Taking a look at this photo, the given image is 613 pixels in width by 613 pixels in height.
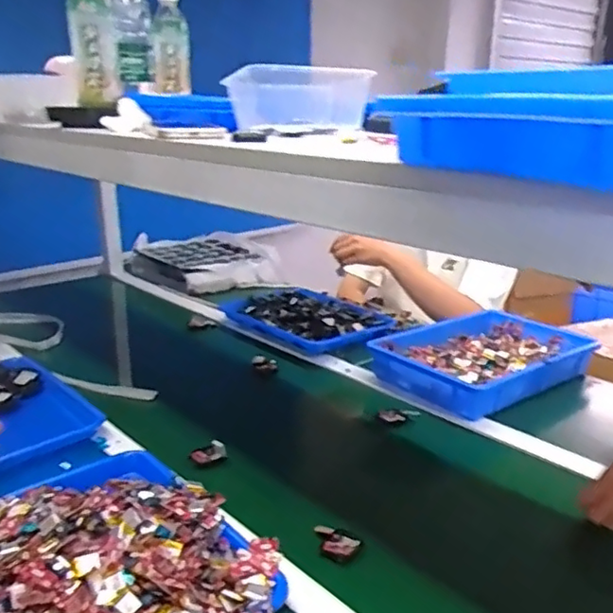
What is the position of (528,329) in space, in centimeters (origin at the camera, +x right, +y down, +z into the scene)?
(42.2, 4.5, 119.5)

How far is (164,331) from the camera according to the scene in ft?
4.84

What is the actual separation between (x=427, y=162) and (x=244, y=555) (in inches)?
15.88

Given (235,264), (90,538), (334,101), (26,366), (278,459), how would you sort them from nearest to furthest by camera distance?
(90,538), (334,101), (26,366), (278,459), (235,264)

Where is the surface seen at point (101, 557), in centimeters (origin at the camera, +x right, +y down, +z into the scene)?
(-18.4, 22.6, 55.1)

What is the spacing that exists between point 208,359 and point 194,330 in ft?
0.22

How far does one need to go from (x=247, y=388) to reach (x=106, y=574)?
2.557 feet

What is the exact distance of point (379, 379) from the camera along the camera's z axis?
106.8cm

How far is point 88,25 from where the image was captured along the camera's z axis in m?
0.86

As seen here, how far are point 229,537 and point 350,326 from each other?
2.045 feet

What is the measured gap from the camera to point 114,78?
2.969 feet

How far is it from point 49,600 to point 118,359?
1.13m

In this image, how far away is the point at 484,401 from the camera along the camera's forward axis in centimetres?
92.8

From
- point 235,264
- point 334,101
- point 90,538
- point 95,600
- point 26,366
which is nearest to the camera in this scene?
point 95,600

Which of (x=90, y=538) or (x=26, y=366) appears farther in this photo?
(x=26, y=366)

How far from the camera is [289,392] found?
52.94 inches

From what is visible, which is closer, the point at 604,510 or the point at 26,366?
the point at 604,510

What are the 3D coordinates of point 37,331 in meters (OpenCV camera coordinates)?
(-0.564, 0.053, 1.314)

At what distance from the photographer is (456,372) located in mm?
1031

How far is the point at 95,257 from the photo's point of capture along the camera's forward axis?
2043 mm

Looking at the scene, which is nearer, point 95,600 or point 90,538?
point 95,600

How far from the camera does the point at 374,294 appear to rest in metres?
1.55

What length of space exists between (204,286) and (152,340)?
0.18m
